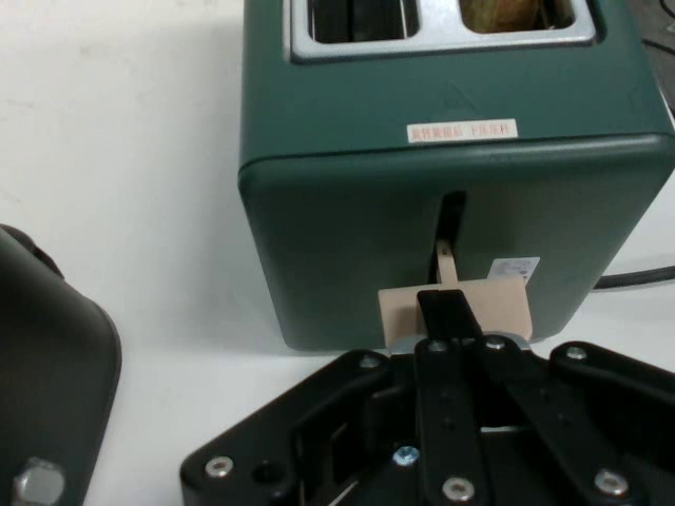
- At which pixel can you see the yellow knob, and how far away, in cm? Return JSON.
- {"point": null, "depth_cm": null}
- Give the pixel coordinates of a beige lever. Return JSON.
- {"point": [503, 304]}
